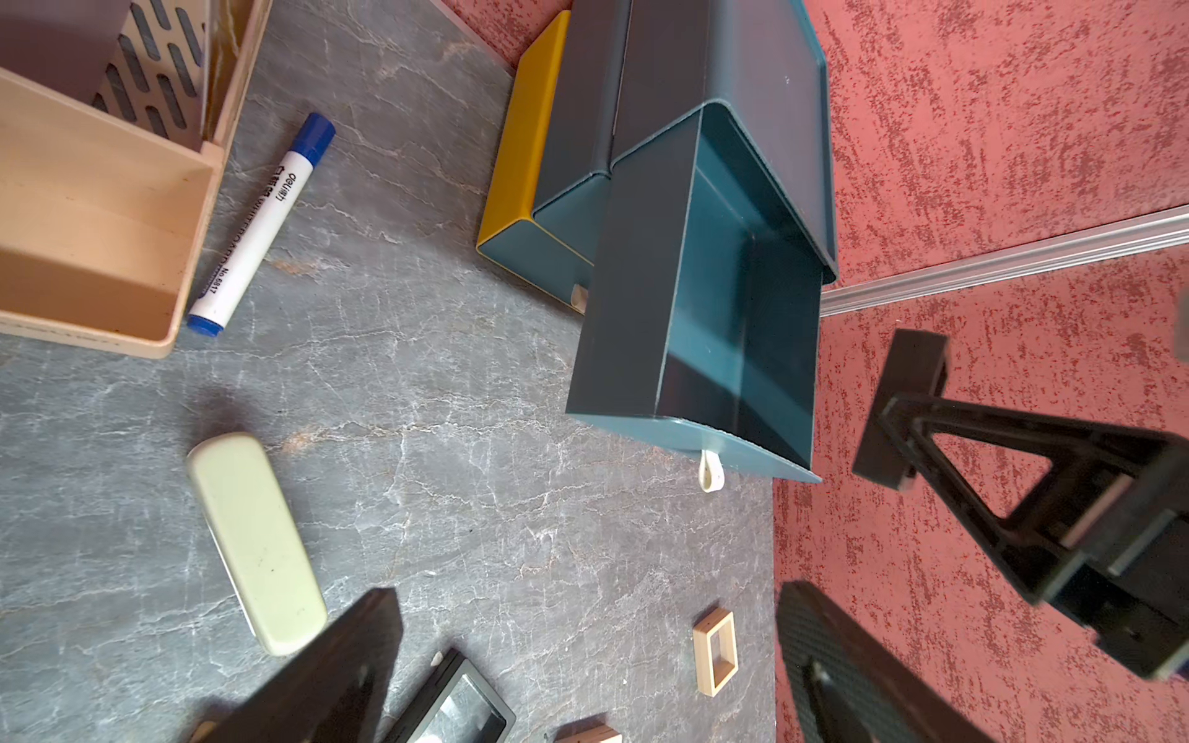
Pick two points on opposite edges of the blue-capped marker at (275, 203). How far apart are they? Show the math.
True size ≈ 14.4 cm
Edge pixels: (198, 332), (327, 119)
Size in pixels = √((327 - 198)² + (332 - 119)²) = 249 px
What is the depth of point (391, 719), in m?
0.269
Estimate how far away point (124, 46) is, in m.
0.212
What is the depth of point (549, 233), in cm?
31.1
